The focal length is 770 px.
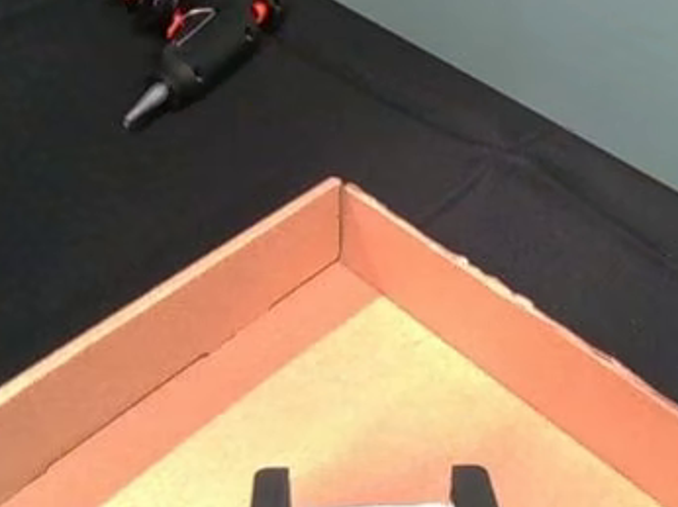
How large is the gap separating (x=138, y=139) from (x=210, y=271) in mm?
130

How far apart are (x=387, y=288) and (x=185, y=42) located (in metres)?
0.168

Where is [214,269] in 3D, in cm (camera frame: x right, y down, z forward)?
(-4.1, 0.5, 25.1)

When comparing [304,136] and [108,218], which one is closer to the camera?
[108,218]

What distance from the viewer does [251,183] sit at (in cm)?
33.6

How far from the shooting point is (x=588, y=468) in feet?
0.815

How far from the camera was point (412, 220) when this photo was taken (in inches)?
12.76

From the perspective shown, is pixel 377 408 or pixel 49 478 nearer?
pixel 49 478

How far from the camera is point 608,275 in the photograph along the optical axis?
0.306 m

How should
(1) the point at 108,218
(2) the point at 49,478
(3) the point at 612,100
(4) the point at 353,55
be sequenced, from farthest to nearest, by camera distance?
(3) the point at 612,100 → (4) the point at 353,55 → (1) the point at 108,218 → (2) the point at 49,478

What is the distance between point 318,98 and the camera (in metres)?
0.379

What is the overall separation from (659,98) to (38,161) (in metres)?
0.507

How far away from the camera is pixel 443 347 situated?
0.278 metres

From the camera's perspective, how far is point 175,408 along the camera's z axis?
0.256 m

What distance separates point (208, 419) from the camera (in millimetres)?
254

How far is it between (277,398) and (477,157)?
153 millimetres

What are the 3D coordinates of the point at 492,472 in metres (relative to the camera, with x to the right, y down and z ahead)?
(0.048, 0.069, 0.246)

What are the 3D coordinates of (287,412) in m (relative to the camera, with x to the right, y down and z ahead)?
(-0.017, 0.053, 0.258)

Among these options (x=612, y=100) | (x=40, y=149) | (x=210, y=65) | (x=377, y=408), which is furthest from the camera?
(x=612, y=100)

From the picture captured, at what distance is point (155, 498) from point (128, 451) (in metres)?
0.019

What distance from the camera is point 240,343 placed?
0.276m

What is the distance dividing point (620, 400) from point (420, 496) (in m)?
0.067

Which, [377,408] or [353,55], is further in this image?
[353,55]
